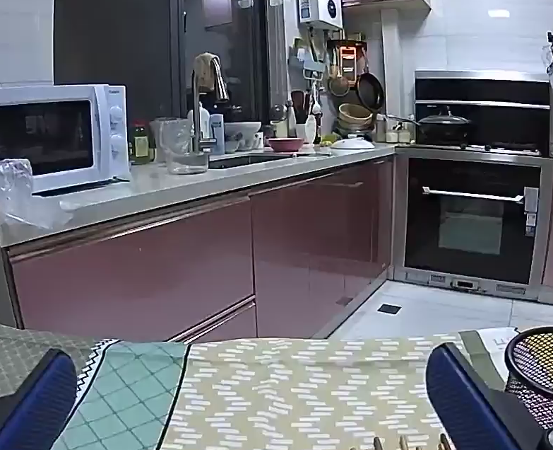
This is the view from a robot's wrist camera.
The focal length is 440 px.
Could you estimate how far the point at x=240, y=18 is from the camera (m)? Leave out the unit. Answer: 2.211
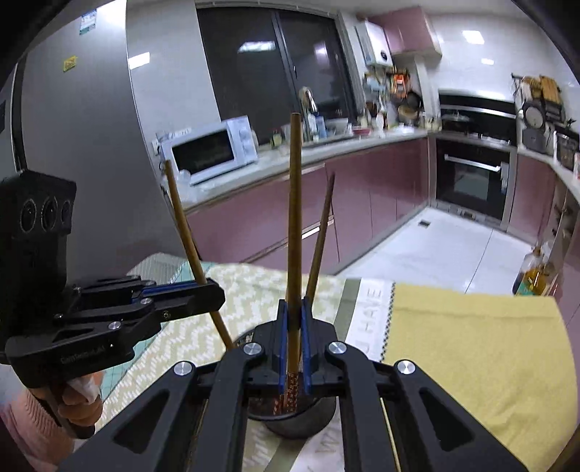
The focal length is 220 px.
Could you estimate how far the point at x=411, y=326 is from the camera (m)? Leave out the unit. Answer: 0.240
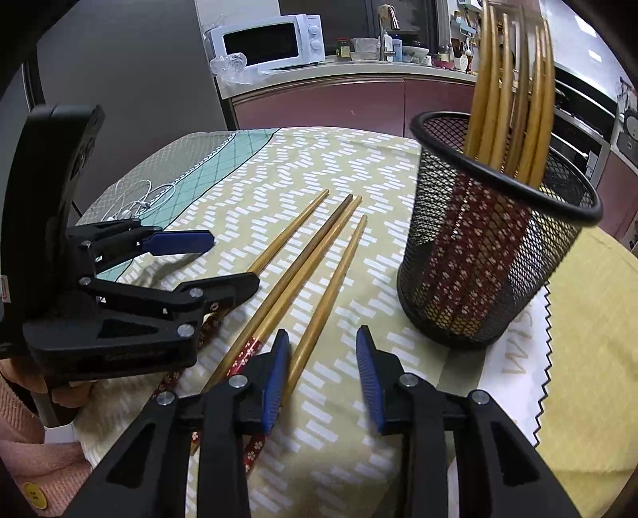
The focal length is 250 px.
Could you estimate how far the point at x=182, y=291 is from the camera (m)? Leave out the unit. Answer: 0.107
